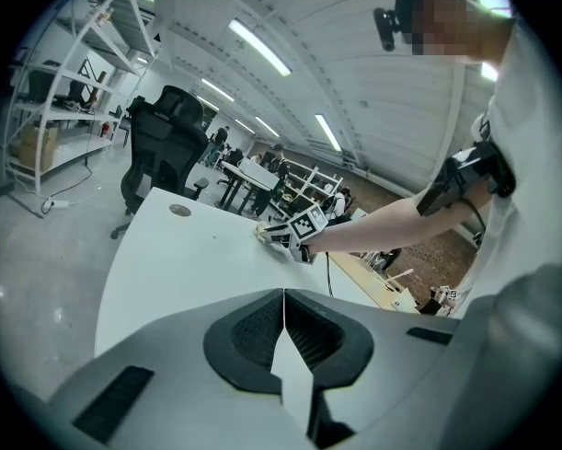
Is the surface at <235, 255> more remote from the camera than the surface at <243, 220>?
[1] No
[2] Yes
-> [1]
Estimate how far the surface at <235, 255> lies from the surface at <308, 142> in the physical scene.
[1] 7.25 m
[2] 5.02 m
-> [2]
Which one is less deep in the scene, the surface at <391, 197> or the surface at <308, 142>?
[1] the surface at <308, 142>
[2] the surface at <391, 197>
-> [2]
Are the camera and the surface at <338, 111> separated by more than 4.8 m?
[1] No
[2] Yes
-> [1]
